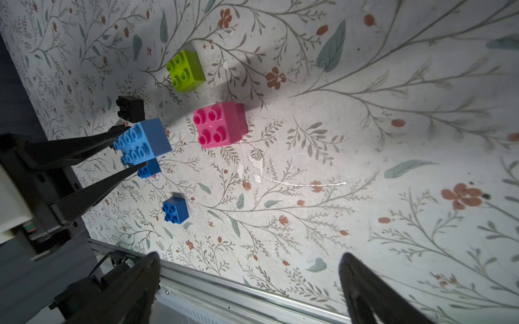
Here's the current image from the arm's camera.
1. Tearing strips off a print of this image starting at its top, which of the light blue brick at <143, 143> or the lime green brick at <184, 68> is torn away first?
the lime green brick
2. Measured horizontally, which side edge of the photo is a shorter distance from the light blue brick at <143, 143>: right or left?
left
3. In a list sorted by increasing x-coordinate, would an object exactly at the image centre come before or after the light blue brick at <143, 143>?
after
